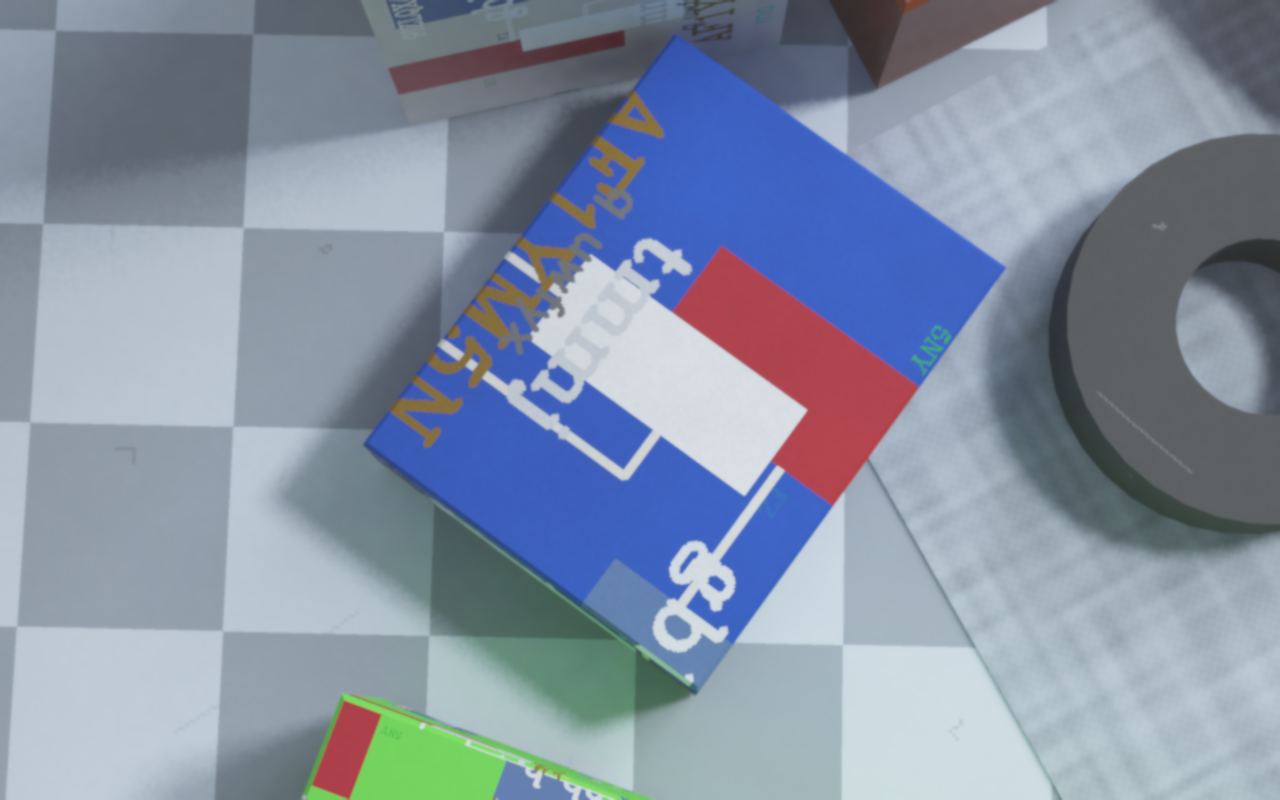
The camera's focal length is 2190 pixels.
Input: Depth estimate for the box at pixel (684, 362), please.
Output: 15.0 in
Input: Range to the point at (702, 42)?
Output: 16.0 in
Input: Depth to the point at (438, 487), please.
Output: 14.8 in
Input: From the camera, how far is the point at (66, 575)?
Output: 15.9 in
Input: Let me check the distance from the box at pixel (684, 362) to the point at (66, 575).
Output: 4.8 in
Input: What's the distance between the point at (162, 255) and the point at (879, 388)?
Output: 5.4 in
